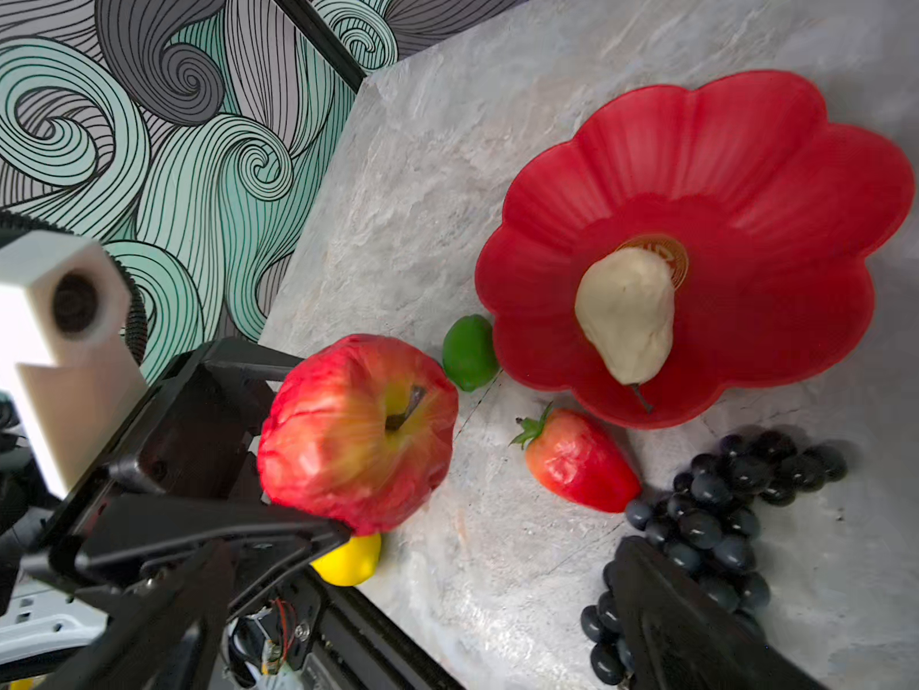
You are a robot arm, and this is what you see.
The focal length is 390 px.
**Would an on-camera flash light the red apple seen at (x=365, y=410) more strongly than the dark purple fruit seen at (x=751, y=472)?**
yes

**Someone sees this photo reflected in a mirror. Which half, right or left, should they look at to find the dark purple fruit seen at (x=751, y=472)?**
left

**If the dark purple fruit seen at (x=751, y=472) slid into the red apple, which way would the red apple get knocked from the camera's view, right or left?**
left

